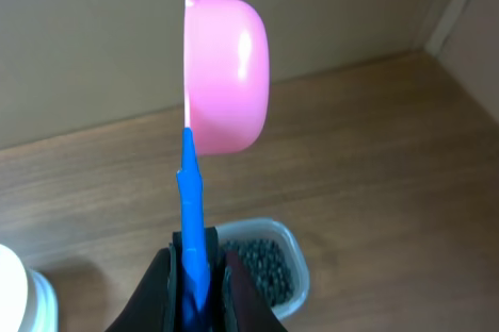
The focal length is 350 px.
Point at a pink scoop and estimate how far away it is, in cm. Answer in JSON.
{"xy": [226, 39], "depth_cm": 13.6}
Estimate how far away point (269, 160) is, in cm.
58.4
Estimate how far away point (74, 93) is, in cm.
60.0
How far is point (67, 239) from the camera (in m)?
0.542
